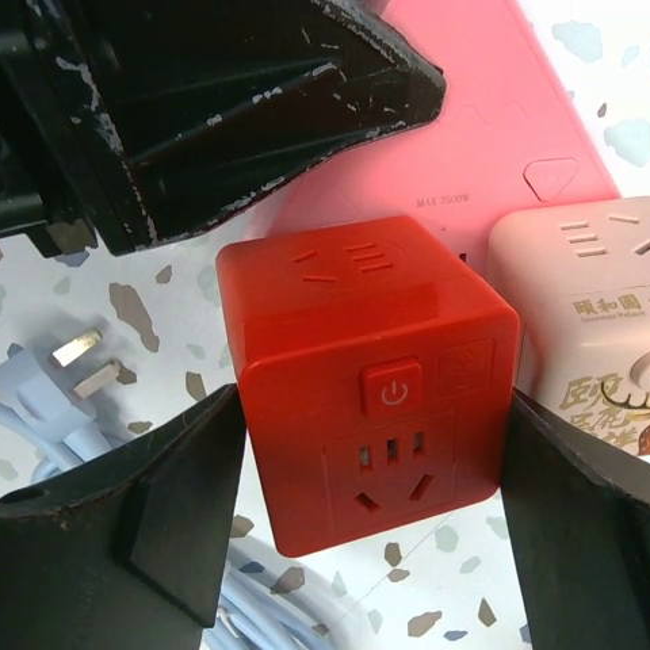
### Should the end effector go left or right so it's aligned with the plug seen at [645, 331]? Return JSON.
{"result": "right"}

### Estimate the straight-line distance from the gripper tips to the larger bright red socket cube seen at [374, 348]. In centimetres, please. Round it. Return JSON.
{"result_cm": 5}

